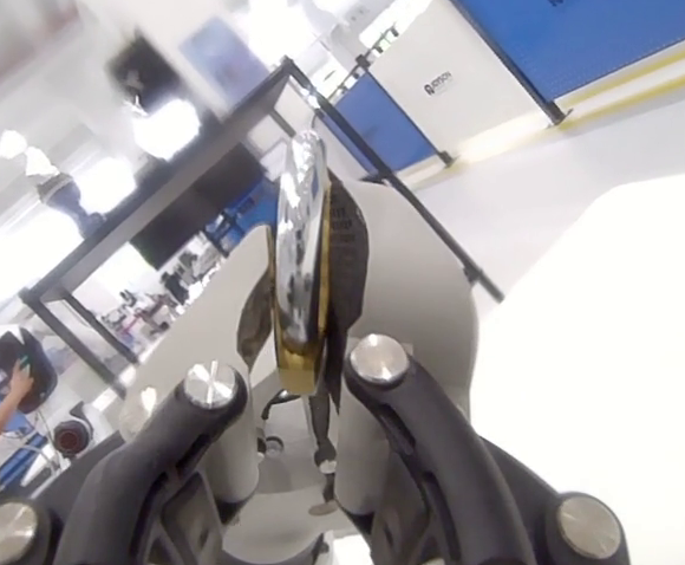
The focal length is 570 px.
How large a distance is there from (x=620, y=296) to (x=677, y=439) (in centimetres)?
18.9

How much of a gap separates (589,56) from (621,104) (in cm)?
29.9

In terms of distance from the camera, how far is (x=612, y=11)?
2.547m

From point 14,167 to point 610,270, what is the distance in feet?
17.951

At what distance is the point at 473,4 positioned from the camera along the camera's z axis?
3.164 m

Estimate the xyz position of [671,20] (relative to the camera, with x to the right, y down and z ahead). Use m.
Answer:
(1.425, -1.130, 2.379)

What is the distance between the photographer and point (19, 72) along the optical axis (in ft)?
13.129

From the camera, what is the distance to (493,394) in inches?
22.27

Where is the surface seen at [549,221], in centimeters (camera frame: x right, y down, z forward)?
(91.2, -27.3, 252.8)

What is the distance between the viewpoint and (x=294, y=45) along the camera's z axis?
5.171 meters

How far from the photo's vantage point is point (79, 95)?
4471 mm

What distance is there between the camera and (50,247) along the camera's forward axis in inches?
201.84

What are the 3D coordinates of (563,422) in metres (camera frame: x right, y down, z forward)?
(0.173, 0.109, 0.458)

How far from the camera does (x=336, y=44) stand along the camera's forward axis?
17.076 feet

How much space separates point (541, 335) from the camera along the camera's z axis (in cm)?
57.9

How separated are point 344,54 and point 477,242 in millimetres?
3000

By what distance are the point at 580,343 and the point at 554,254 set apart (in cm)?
19.8
